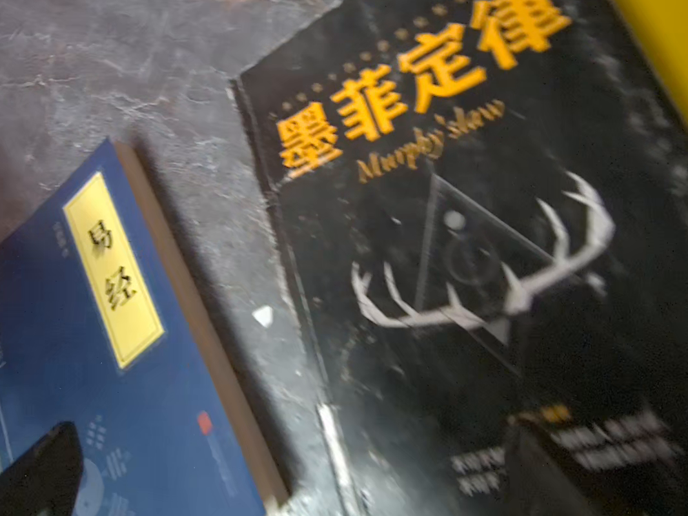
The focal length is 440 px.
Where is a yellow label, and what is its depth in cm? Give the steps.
Pixel: (126, 306)
Opposite edges: (82, 188), (142, 351)
Size in pixels = sqrt((142 - 82)^2 + (351 - 188)^2) = 174 px
Actual size ≈ 9.1 cm
Distance = focal length * actual size / size in pixels = 440 * 9.1 / 174 = 23.0 cm
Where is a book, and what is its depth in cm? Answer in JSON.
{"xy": [96, 341], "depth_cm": 21.4}
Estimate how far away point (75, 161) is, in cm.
26.6
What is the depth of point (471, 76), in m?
0.167
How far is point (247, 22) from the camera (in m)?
0.245
